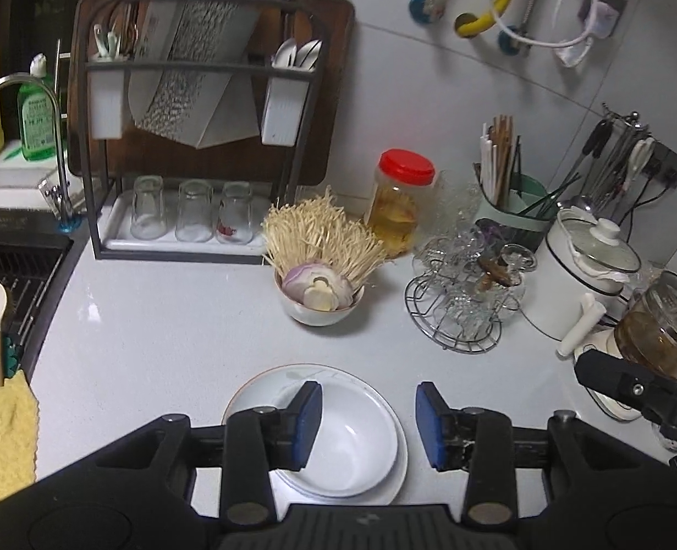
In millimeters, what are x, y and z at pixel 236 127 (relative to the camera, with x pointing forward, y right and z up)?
(496, -133, 189)

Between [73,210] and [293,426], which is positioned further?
[73,210]

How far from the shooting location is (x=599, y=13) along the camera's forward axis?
1.619 feet

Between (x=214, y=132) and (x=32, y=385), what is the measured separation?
38.5 centimetres

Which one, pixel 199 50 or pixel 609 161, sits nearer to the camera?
pixel 199 50

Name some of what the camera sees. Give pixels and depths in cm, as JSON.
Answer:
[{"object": "white bowl", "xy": [349, 445], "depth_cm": 42.4}, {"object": "pale countertop", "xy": [161, 324], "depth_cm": 49.6}, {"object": "red-lidded jar", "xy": [401, 201], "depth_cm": 66.1}, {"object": "white lidded pot", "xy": [585, 274], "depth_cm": 57.0}, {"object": "knife rack", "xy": [199, 116], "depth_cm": 46.1}, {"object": "white plate", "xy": [260, 390], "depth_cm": 41.8}]

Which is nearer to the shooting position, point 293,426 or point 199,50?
point 293,426

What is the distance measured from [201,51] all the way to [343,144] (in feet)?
1.050

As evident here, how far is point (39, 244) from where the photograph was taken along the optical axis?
0.537 m

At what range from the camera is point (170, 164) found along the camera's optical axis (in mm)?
566

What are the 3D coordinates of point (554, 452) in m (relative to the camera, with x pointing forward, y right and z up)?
(0.077, 0.048, -0.040)

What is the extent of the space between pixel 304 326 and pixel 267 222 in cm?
14.8

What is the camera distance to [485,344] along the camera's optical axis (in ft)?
2.001

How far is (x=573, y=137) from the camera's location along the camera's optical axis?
69.9 cm

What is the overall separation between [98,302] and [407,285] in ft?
1.543

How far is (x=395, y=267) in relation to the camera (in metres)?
0.702

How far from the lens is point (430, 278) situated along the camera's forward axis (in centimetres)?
63.0

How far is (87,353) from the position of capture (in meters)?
0.431
